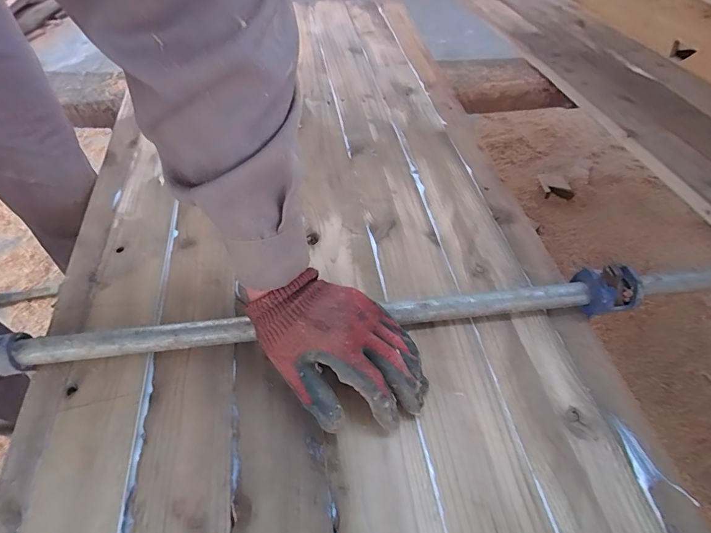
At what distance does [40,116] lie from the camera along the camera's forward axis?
50.8 centimetres

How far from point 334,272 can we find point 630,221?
113.9 cm

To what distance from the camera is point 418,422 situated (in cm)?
37.1

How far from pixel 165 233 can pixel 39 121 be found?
0.723ft

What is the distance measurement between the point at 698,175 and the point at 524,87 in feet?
1.19

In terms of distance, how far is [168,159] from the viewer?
1.042 ft

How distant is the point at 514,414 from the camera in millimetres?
381

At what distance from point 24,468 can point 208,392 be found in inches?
6.11

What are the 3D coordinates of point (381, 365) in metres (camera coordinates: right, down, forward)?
(0.023, 0.086, 0.353)

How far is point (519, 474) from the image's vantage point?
1.142ft

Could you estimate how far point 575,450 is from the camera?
14.28 inches

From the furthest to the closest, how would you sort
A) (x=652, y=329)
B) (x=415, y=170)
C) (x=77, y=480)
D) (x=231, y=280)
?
(x=652, y=329)
(x=415, y=170)
(x=231, y=280)
(x=77, y=480)

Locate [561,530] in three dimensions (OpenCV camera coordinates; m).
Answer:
(0.161, 0.208, 0.323)

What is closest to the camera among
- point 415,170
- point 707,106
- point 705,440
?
point 415,170

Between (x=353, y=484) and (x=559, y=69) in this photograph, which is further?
(x=559, y=69)

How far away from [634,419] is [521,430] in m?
0.11

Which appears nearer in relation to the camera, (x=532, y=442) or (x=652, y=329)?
(x=532, y=442)

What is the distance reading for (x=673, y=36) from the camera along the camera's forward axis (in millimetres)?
868

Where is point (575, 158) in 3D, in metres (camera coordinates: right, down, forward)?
(0.742, -0.365, 1.391)

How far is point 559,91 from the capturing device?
812 millimetres

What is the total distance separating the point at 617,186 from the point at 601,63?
24.81 inches

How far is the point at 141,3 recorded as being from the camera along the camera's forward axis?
0.673 ft

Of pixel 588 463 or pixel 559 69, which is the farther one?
pixel 559 69
